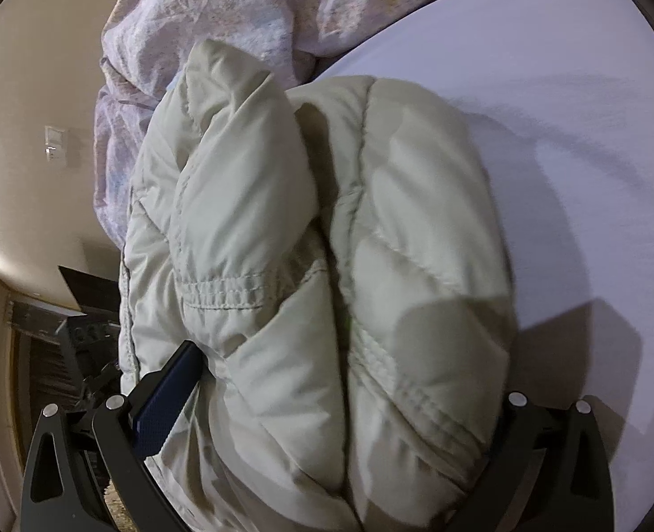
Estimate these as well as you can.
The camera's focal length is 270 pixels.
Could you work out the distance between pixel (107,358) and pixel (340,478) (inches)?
Approx. 12.4 inches
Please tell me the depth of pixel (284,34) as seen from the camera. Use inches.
Approx. 7.8 inches
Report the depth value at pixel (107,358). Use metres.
Approx. 0.234 metres
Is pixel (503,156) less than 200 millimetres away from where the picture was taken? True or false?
True
